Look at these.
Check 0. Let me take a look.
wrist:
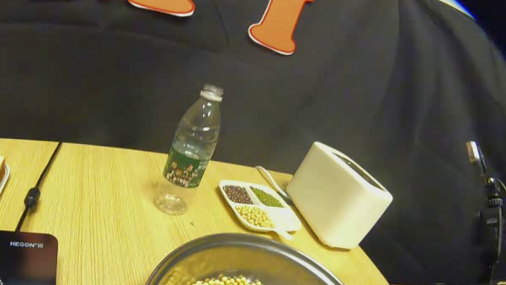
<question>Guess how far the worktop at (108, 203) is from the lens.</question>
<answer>357 mm.</answer>
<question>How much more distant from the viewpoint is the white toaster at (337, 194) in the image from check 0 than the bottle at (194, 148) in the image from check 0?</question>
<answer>158 mm.</answer>
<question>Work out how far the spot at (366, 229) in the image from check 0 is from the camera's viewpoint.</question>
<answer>544 mm.</answer>
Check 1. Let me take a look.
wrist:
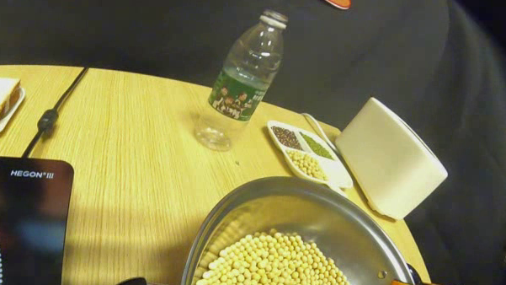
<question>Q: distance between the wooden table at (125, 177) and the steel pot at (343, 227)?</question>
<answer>243 mm.</answer>
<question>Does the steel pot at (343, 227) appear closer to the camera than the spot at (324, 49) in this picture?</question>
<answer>Yes.</answer>
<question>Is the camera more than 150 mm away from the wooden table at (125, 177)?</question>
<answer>Yes.</answer>
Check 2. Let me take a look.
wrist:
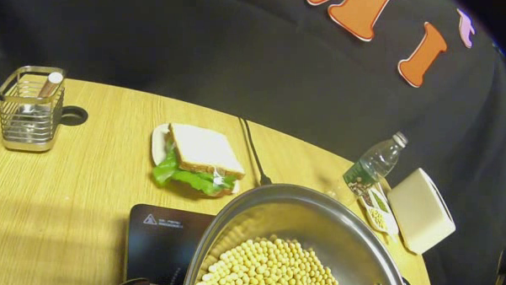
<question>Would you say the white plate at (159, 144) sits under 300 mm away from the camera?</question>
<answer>No.</answer>
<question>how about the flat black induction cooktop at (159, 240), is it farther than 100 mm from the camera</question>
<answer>Yes.</answer>
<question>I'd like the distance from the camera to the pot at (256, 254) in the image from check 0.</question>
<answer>294 mm.</answer>
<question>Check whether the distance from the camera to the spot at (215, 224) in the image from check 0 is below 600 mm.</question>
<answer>Yes.</answer>
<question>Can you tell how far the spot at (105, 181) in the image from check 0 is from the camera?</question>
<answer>406 mm.</answer>
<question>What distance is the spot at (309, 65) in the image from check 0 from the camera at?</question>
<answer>795 mm.</answer>
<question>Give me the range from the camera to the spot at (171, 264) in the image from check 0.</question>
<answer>205 mm.</answer>
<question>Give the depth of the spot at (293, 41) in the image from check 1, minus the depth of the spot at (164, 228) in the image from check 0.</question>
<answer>249 mm.</answer>
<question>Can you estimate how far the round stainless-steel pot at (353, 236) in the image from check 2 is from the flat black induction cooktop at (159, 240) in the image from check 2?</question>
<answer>197 mm.</answer>
